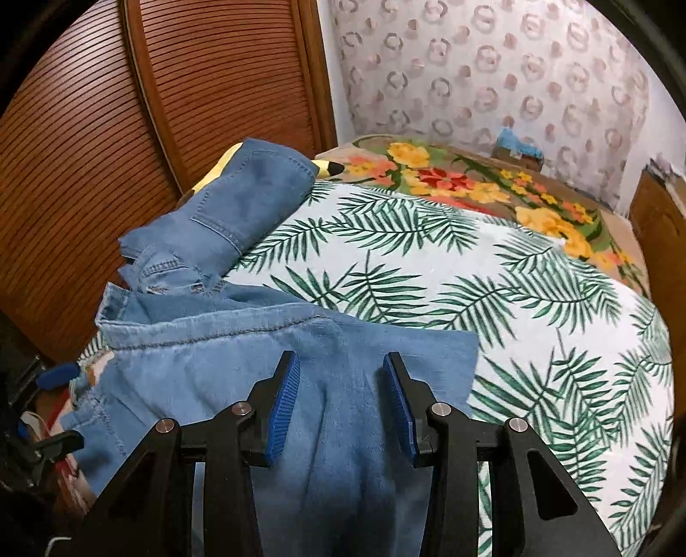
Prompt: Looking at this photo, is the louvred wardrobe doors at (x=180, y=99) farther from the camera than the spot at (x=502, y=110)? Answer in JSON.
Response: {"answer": false}

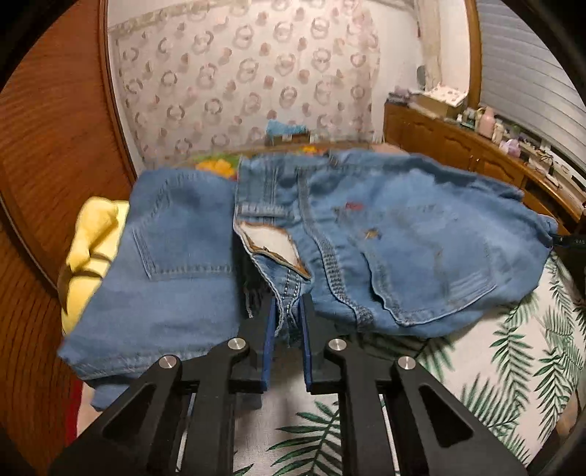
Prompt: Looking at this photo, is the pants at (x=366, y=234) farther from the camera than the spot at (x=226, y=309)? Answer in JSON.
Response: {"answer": true}

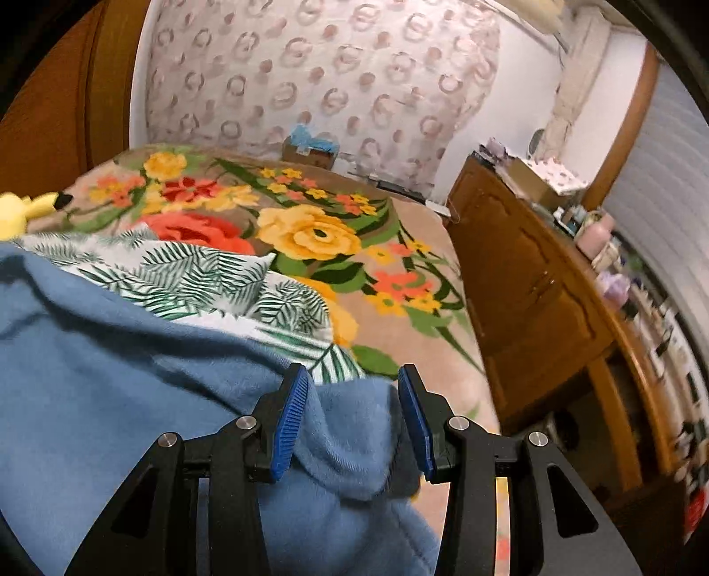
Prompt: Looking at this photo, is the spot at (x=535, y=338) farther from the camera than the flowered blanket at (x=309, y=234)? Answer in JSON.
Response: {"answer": true}

